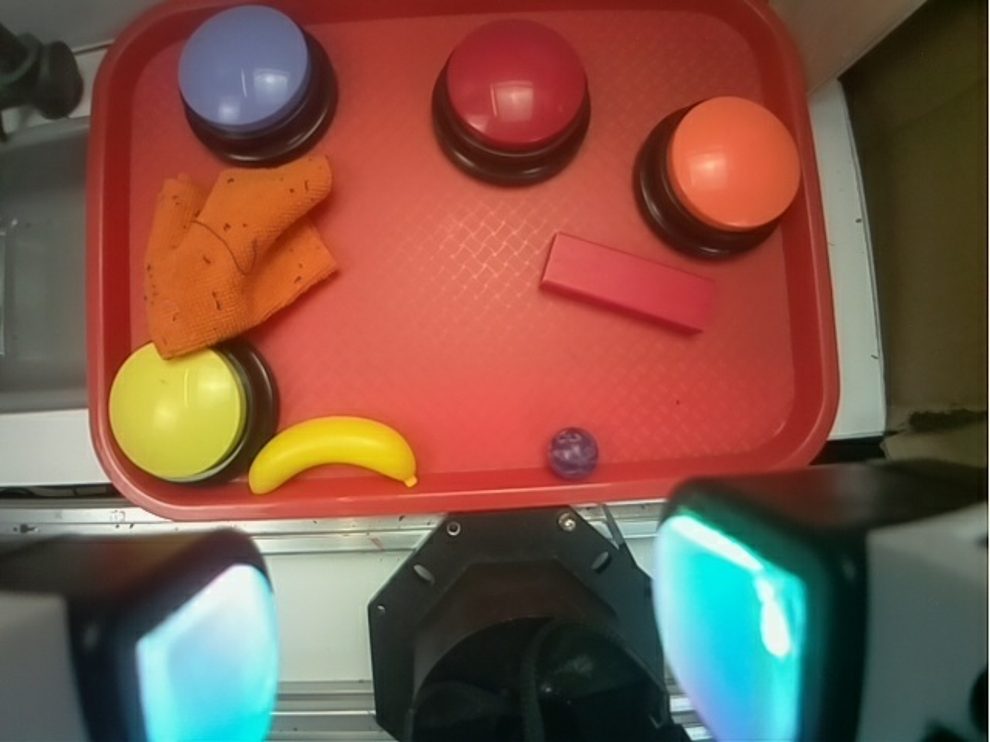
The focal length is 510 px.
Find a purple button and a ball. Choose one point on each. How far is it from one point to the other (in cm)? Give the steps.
Purple button: pixel (248, 70), depth ~ 25.7 cm
Ball: pixel (573, 453), depth ~ 26.1 cm
Offset across the image ~ 26.3 cm
Depth offset = 26.1 - 25.7 = 0.4 cm
Distance = sqrt(offset across the image**2 + depth offset**2) = sqrt(26.3**2 + 0.4**2) = 26.3 cm
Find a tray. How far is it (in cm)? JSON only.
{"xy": [463, 294], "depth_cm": 28.6}
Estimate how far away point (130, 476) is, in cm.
27.0
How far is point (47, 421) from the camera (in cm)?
28.8
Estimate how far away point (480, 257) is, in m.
0.286
